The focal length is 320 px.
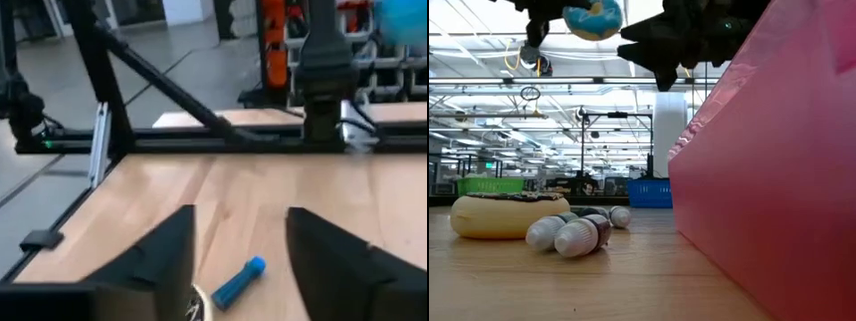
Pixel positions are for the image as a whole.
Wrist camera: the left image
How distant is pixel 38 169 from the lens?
241.0 cm

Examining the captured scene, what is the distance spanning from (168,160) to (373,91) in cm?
175.9

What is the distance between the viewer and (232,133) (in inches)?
21.31

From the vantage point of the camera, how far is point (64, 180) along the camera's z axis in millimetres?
2215

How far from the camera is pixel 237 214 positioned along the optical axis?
424 millimetres

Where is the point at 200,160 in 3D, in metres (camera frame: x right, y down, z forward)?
(-0.023, -0.001, 0.558)

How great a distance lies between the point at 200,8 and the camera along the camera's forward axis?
5.07m

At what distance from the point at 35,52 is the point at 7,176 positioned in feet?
12.49

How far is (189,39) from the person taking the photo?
4686 millimetres

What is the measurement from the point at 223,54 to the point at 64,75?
7.111 feet

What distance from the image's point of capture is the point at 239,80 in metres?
3.08

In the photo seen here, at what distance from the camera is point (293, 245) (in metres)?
0.10

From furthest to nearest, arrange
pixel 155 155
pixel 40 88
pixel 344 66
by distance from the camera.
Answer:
pixel 40 88, pixel 155 155, pixel 344 66

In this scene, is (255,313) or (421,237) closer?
(255,313)

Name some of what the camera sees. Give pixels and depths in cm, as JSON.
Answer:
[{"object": "small blue cylinder", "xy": [236, 279], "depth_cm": 31.7}]

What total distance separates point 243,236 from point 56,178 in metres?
2.22

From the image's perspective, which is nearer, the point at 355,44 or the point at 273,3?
the point at 355,44

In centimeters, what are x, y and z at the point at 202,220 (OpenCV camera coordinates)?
(-1.5, 7.8, 42.6)
